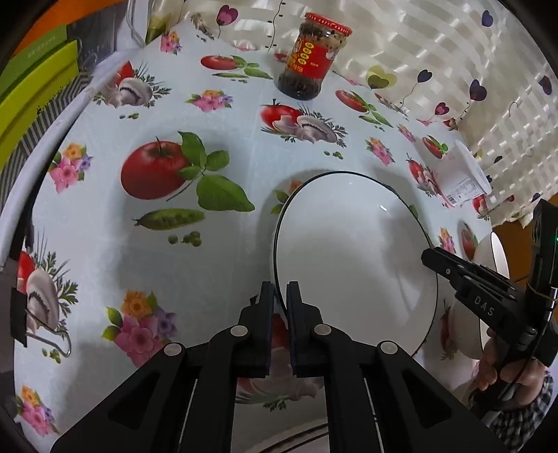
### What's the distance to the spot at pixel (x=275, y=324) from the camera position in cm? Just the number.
14.7

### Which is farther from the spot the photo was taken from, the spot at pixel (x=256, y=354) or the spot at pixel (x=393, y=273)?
spot at pixel (x=393, y=273)

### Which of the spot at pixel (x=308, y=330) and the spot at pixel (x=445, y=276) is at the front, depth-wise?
spot at pixel (x=308, y=330)

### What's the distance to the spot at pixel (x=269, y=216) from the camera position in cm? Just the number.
18.0

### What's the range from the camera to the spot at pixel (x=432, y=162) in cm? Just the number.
35.5

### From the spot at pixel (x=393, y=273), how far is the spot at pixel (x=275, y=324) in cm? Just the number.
11.6

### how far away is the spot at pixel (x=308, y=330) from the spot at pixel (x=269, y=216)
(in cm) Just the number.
11.6

